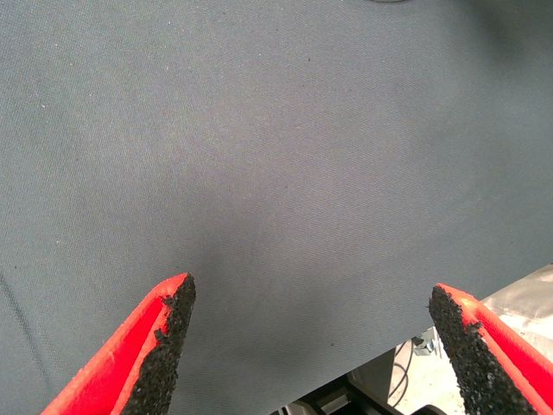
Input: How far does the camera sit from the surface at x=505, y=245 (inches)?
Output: 9.4
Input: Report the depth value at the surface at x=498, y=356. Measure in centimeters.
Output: 6.8
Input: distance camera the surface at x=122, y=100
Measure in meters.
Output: 0.157
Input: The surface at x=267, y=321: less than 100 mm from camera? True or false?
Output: false
